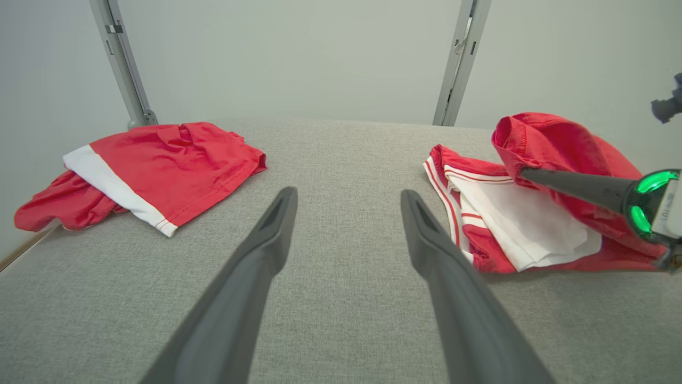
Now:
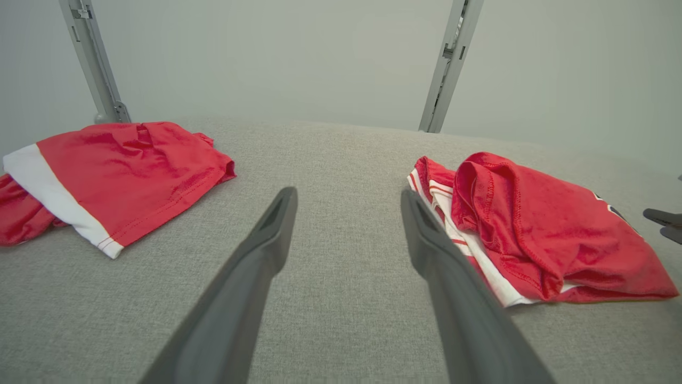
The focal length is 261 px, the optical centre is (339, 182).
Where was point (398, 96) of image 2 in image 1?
[411, 93]
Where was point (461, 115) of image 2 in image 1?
[474, 109]
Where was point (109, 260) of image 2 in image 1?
[165, 238]
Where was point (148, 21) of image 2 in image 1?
[174, 33]
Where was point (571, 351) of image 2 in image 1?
[580, 313]
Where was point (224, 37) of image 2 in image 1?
[244, 44]
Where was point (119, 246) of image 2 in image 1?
[174, 226]
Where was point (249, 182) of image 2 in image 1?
[279, 172]
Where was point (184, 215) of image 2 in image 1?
[225, 201]
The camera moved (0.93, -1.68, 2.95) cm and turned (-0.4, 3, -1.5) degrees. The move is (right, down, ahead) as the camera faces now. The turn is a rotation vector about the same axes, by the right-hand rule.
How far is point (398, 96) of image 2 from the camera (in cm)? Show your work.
Match in image 1: (411, 93)
Lens distortion: small
With the camera's turn undone = (411, 93) rotated by (0.4, -3, 1.5) degrees = (399, 94)
Parallax in y = 94 − 96 = -2 px, too small to triangulate
Depth by eye ≈ 79.8 cm
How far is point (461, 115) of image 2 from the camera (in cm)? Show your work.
Match in image 1: (474, 109)
Lens distortion: small
With the camera's turn undone = (474, 109) rotated by (0.4, -3, 1.5) degrees = (459, 112)
Parallax in y = 112 − 115 = -3 px, too small to triangulate
Depth by eye ≈ 82.4 cm
